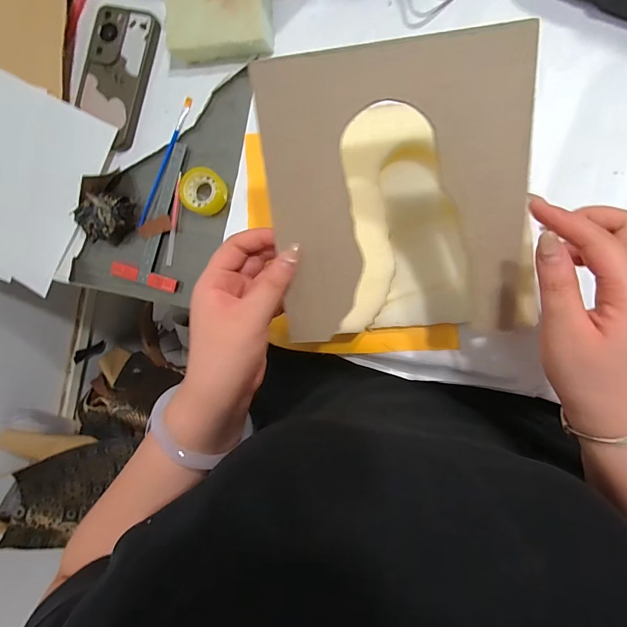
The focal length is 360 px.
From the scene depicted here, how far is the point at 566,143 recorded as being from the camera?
34.4 cm

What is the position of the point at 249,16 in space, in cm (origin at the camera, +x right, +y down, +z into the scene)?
(-6.7, -31.5, 37.1)

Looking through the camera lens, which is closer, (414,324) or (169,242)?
(414,324)

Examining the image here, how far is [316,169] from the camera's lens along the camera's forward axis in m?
0.257

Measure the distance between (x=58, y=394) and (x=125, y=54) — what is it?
2.329ft

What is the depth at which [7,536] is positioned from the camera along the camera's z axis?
74.5 centimetres

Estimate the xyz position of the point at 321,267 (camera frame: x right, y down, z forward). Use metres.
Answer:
(0.007, -0.037, 0.282)

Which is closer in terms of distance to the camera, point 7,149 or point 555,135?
point 555,135

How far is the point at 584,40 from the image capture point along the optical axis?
0.336 metres

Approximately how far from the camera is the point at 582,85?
0.338 meters

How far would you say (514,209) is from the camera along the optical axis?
246 millimetres

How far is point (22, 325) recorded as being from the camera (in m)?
0.714

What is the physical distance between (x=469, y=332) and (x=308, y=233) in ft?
0.667

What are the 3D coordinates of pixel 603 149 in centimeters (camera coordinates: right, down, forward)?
(29.0, -16.4, 33.8)

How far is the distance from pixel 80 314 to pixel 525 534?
902 mm

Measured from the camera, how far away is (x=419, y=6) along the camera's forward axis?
0.364m

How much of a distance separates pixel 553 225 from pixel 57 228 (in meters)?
0.719

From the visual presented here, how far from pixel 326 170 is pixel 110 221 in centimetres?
28.8

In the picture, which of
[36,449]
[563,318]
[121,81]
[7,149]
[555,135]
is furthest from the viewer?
[36,449]

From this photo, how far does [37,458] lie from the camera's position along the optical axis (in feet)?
2.407

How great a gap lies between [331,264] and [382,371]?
0.590 ft

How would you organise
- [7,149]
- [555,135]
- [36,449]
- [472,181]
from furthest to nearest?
[36,449] > [7,149] > [555,135] > [472,181]

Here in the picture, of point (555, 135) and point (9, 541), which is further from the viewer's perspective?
point (9, 541)
